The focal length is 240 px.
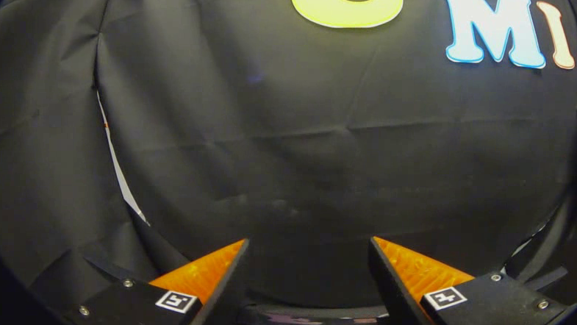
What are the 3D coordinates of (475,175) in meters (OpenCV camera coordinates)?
(0.535, 0.057, 0.543)

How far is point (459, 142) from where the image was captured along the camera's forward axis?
52.3 cm

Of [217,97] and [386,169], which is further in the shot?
[386,169]

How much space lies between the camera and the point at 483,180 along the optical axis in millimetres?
542

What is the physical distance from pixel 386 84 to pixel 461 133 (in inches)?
10.27

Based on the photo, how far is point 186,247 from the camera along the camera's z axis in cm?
61.9

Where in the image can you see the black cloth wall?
[315,148]

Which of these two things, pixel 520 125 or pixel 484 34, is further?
pixel 520 125

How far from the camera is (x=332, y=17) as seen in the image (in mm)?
458

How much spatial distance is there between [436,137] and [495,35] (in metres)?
0.391

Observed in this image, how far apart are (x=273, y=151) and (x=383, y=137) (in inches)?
10.52

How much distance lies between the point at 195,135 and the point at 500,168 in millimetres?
853

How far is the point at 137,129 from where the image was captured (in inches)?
18.81

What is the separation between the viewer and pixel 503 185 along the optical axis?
53.1cm

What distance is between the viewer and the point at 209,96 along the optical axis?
1.666 feet

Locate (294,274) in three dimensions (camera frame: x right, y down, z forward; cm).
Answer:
(0.9, 40.3, 68.0)

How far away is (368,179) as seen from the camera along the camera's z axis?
58.6cm
